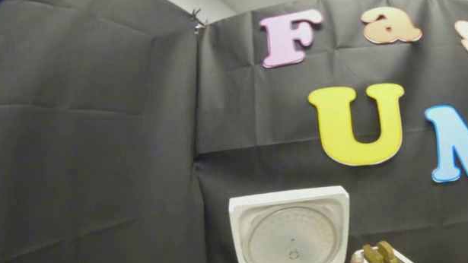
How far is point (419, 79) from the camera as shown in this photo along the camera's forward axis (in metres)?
0.727

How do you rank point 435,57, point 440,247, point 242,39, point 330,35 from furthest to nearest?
point 242,39 → point 330,35 → point 435,57 → point 440,247

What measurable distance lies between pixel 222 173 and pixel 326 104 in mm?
532

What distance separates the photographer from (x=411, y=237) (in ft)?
2.083

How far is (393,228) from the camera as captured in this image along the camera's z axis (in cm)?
67.8

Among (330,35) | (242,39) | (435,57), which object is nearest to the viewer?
(435,57)

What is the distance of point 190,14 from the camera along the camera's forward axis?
4.345ft

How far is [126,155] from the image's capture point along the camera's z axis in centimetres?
82.5

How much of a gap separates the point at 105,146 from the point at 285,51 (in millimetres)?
854

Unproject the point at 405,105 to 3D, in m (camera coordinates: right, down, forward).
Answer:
(0.624, -0.145, 0.740)

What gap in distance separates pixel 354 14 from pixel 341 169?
0.834 meters

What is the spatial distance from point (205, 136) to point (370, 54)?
2.685ft

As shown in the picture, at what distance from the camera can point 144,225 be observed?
789mm

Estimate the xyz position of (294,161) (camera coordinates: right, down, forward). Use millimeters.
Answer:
(233, 129, 904)

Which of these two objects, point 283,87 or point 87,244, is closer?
point 87,244

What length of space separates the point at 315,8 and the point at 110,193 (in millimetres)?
1265

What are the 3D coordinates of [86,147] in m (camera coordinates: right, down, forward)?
(-0.497, 0.031, 0.704)

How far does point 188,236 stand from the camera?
91.8 cm

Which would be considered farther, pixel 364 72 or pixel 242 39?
pixel 242 39

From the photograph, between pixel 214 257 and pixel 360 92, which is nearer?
pixel 360 92

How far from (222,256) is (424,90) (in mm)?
1183

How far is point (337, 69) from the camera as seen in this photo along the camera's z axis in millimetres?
903

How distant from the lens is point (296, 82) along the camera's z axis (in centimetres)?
97.3
